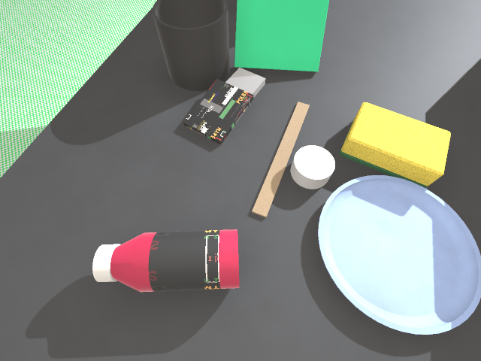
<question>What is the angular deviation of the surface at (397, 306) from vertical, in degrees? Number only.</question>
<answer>90</answer>
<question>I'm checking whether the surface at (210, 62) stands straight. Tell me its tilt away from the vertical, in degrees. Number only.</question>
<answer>0</answer>
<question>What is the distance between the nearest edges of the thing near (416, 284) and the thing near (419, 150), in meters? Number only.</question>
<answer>0.006</answer>
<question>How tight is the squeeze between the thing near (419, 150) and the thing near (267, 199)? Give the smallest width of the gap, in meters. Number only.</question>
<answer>0.051</answer>
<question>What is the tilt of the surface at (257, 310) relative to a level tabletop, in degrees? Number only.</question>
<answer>0</answer>
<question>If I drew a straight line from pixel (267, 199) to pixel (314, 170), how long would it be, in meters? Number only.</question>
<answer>0.057</answer>
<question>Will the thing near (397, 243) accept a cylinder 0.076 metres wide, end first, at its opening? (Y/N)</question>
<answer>Y.</answer>
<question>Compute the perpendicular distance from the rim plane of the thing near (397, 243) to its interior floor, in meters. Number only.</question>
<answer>0.009</answer>
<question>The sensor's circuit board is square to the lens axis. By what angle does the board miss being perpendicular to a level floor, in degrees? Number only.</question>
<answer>61</answer>
